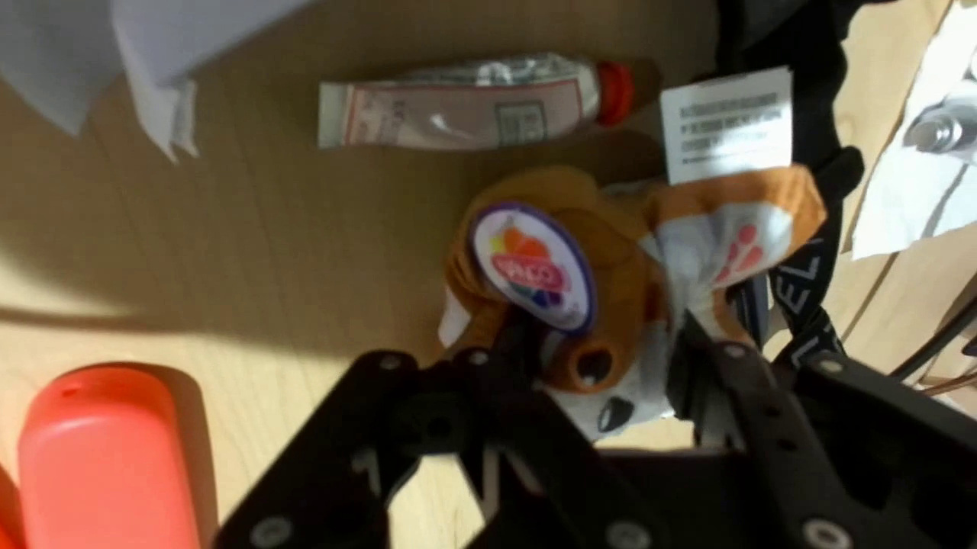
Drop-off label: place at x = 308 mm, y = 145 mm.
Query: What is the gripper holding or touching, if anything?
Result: A brown and white plush toy.
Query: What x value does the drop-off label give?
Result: The label gives an x value of 308 mm.
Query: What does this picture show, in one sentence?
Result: A black robotic gripper is at a brown and white plush toy on a wooden surface, with a red-capped tube, a red plastic object and a black strap nearby.
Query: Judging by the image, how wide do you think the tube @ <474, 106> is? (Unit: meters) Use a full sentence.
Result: The tube @ <474, 106> measures 0.021 metres across.
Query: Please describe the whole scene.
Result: A black gripper reaches over a light wooden surface towards a brown and white plush toy with a round logo sticker and a white tag. Above the toy is a squeezed tube with a red cap, and a red plastic object lies at the lower left. A black strap with white lettering is on the right, and pale paper or cloth shows at the upper left.
